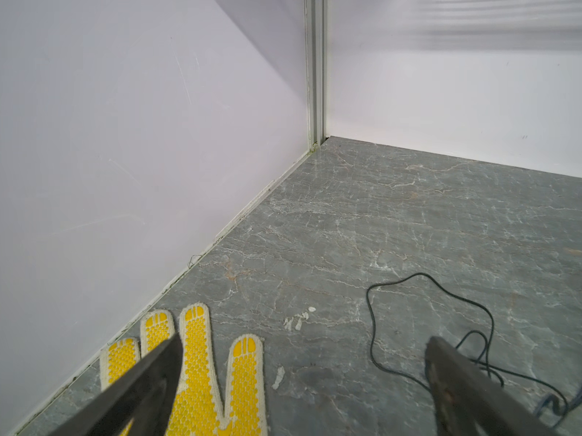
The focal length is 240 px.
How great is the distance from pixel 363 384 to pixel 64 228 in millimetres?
306

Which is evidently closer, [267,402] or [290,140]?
[267,402]

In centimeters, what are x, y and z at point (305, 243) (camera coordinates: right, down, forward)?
(2.1, 3.2, 33.7)

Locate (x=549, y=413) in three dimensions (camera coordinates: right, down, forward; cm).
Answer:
(19.7, 14.0, 18.4)

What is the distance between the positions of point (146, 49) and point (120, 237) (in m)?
0.192

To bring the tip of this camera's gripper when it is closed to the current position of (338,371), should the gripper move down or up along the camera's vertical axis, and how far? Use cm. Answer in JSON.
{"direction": "down", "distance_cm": 7.9}

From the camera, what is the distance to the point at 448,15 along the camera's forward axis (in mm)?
394

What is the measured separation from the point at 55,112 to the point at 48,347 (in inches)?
8.40

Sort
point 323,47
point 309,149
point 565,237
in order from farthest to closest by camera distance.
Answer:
point 309,149 → point 323,47 → point 565,237

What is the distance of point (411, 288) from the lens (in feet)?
0.893

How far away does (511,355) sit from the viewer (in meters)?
0.215

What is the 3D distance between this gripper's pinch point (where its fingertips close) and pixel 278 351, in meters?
0.160

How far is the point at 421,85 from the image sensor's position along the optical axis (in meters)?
0.458

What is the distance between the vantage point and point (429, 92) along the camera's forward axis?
456 mm

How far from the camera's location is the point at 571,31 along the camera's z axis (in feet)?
1.102

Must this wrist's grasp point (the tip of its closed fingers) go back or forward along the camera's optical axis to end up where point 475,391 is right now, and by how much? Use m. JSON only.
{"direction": "back", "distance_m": 0.028}

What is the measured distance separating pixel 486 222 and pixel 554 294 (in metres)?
0.108

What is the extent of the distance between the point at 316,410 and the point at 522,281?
25.6 cm

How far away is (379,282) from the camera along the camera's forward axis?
282 millimetres

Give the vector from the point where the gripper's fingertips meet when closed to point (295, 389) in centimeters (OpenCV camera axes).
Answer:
(0.3, 8.8, 11.9)

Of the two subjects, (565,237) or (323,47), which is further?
(323,47)

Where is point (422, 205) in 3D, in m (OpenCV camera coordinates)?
(0.203, -0.018, 0.372)

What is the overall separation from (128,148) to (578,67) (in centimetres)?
62.1

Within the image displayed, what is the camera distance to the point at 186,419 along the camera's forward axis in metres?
0.202

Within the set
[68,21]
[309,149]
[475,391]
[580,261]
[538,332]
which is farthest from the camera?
[309,149]

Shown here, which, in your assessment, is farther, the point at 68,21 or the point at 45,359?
the point at 45,359

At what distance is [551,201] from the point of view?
35.4cm
